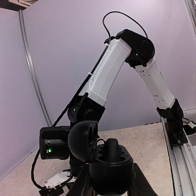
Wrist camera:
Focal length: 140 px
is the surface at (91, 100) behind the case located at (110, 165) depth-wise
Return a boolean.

true

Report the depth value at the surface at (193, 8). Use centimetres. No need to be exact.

About 52cm.

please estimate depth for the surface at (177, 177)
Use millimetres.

I'd say 316mm.

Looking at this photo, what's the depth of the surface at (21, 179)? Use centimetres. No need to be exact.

49cm, roughly.

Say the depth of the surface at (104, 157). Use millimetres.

Its depth is about 72mm.

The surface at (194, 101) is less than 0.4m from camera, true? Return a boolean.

false

